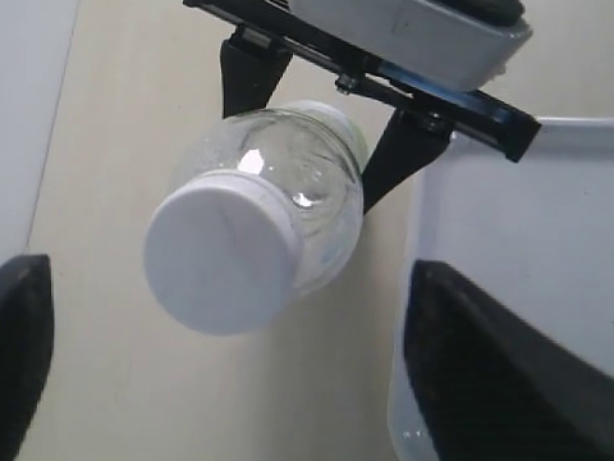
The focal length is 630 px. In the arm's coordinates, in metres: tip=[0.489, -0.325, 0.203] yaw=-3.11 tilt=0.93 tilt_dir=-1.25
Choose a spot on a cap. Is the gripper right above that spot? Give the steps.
Cap: pixel (220, 259)
Spot straight below the gripper: (405, 425)
Offset right in the picture ~ -0.012 m
Offset up in the picture ~ 0.016 m
Picture right, in the arm's axes = (cos(yaw), sin(yaw)) = (cos(-3.11), sin(-3.11)) = (-1.000, -0.032)
Picture up, in the arm's axes = (-sin(yaw), cos(yaw)) = (0.032, -1.000)
Move = offset right * picture right + offset up * picture up = -0.012 * (-1.000, -0.032) + 0.016 * (0.032, -1.000) = (0.013, -0.016) m
Goal = tip + move = (0.489, -0.325) + (0.013, -0.016) = (0.502, -0.341) m
Length of the move = sqrt(0.013**2 + (-0.016)**2) = 0.021 m
Lined up (within 0.02 m)? 0.021 >= 0.02, so no
